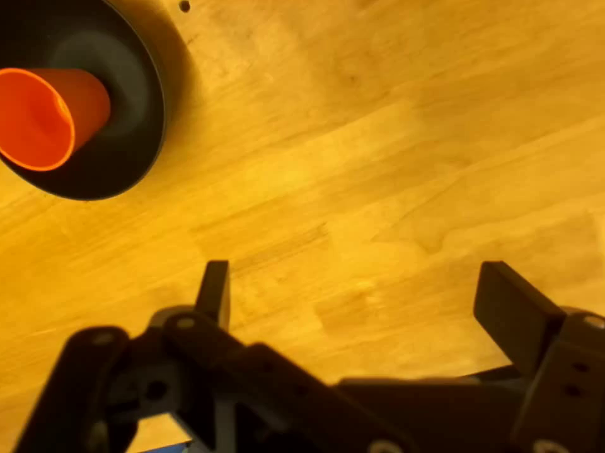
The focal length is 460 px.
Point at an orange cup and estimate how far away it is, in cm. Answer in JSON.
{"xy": [45, 106], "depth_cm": 42.0}
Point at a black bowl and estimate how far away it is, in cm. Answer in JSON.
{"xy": [25, 33], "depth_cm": 38.7}
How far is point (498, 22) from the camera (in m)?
0.353
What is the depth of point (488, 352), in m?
0.484
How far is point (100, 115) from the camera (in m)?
0.403
